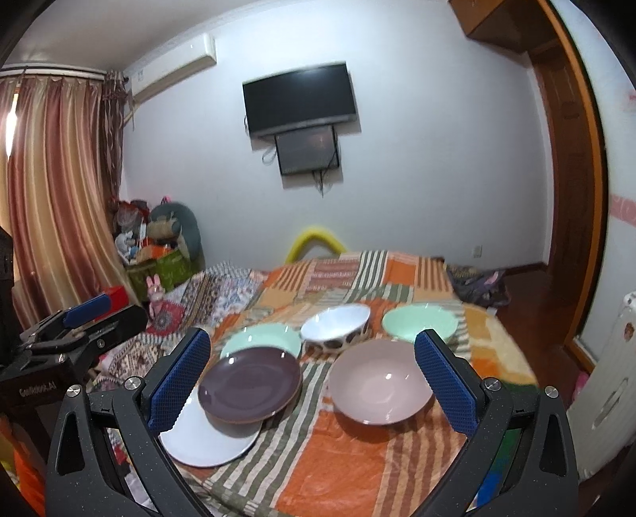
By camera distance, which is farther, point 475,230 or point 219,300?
point 475,230

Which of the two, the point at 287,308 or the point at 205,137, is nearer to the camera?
the point at 287,308

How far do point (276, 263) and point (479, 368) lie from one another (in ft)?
5.375

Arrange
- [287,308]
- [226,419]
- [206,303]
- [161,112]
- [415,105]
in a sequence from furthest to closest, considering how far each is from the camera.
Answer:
1. [161,112]
2. [415,105]
3. [206,303]
4. [287,308]
5. [226,419]

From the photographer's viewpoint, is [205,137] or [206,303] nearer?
[206,303]

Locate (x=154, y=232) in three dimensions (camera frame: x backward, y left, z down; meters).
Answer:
(-1.635, 1.223, -0.246)

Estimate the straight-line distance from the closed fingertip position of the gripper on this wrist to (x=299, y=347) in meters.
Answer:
0.387

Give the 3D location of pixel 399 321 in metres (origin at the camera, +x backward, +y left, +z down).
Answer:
(-0.466, -0.179, 0.115)

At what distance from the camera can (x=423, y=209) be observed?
156.9cm

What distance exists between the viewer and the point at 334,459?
250 mm

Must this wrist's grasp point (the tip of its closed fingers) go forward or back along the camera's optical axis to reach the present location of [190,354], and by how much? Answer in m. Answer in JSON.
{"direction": "back", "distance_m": 0.035}

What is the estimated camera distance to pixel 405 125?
4.525 feet

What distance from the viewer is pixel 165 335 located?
87.9cm

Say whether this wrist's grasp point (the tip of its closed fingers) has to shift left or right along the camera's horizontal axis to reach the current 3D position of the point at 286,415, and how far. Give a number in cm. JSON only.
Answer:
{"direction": "left", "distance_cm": 4.1}

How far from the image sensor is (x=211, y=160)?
5.327 feet

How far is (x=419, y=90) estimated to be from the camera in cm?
126.6

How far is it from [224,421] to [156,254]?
4.956ft

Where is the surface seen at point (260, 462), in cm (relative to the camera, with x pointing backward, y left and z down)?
(-25.5, 7.0, 27.7)

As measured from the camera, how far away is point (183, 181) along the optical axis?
1700 mm

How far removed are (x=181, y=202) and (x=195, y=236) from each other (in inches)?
13.36

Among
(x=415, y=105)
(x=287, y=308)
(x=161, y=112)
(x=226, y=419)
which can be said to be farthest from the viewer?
(x=161, y=112)

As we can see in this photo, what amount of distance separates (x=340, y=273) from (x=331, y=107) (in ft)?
3.681

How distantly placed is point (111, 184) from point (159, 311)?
1477 mm

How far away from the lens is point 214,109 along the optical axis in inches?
58.31

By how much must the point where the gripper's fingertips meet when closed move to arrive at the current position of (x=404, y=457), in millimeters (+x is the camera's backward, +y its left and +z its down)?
(-96, -118, 211)

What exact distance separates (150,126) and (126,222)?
868 millimetres

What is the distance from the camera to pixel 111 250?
140.1cm
